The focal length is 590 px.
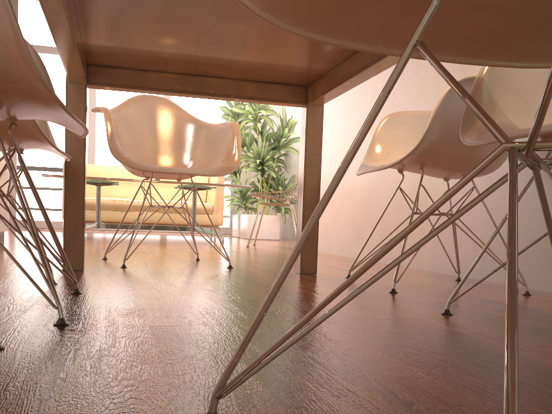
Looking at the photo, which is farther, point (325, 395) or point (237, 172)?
point (237, 172)

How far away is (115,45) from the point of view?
2.02 m

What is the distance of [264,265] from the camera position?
2887 mm

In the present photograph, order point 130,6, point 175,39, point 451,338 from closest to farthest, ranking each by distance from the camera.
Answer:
point 451,338
point 130,6
point 175,39

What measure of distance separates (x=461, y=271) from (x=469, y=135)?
135 cm

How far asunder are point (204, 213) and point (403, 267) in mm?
3987

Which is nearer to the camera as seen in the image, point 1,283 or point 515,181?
point 515,181

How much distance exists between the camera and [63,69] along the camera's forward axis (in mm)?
8224

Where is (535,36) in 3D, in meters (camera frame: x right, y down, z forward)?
(0.29, -0.19, 0.67)

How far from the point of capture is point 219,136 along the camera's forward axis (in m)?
2.94

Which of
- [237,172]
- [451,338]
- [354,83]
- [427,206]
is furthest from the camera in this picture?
[237,172]

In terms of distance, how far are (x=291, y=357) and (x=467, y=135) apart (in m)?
0.83

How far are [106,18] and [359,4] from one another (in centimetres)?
133

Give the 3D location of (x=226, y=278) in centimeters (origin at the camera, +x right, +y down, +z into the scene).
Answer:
(-18, 27, 217)

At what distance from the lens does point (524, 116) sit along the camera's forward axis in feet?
5.00

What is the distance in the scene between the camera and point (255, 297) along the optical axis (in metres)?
1.66

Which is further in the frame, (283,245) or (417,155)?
(283,245)

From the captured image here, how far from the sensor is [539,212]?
221 cm

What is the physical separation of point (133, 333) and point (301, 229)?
148 centimetres

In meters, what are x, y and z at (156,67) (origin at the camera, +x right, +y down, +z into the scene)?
(-0.45, -0.53, 2.28)

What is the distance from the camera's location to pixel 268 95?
2452 millimetres

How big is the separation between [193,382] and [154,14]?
1.25m

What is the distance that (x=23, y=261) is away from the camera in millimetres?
2566
